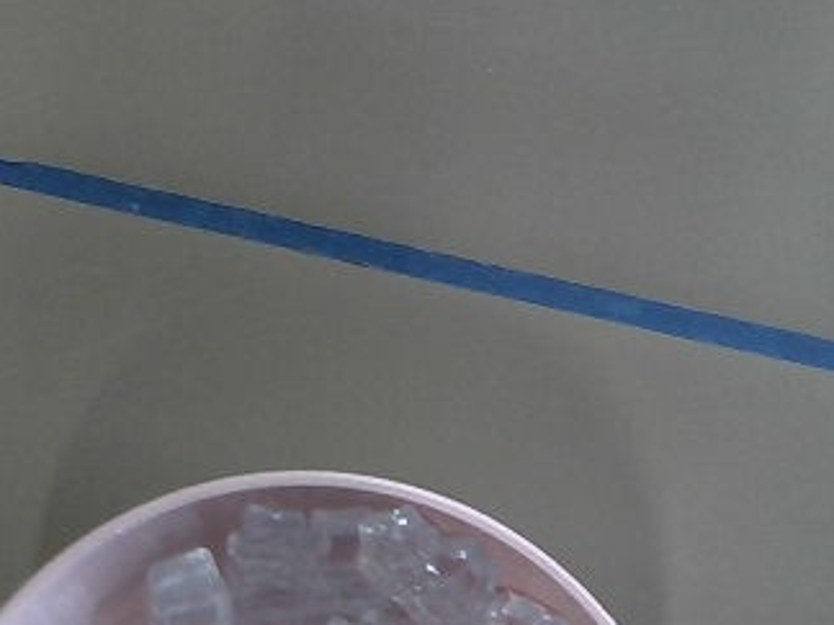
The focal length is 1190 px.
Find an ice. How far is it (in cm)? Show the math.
Pixel: (194, 615)
Edge pixels: (153, 615), (229, 600)
Size in the image = √((229 − 153)² + (615 − 600)²) = 77 px
Real size ≈ 2.3 cm
Depth = focal length × real size / size in the image = 1190 × 2.3 / 77 = 35.5 cm
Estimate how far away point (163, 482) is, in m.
0.398
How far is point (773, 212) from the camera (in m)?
0.402
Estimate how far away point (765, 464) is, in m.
0.398
